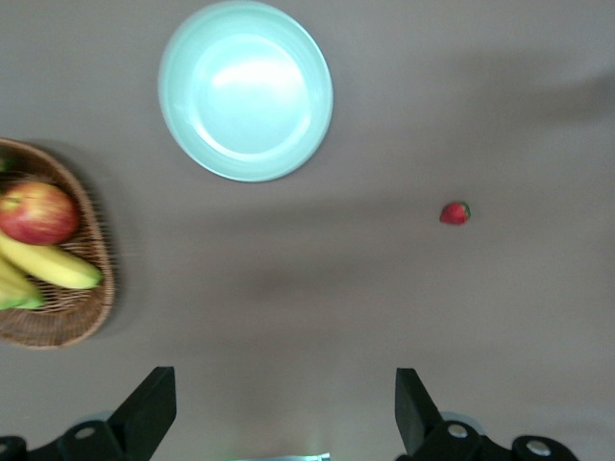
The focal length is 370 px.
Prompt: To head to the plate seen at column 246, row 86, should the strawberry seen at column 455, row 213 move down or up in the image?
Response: up

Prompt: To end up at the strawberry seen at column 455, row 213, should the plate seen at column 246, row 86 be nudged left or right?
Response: right

